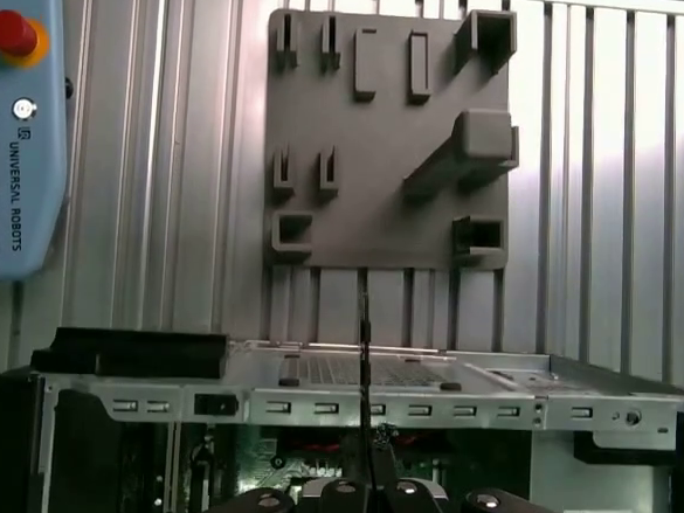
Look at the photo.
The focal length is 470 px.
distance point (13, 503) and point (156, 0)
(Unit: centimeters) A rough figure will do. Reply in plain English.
I'd say 38 centimeters.
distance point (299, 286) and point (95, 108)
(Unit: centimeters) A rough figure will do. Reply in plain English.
I'd say 22 centimeters.
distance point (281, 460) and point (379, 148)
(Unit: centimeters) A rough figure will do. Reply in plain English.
I'd say 27 centimeters.
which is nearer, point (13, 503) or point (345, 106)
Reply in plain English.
Point (13, 503).
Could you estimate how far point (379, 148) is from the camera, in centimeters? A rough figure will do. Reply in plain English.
Roughly 39 centimeters from the viewpoint.
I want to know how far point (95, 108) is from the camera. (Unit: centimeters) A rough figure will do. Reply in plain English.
Its depth is about 38 centimeters.
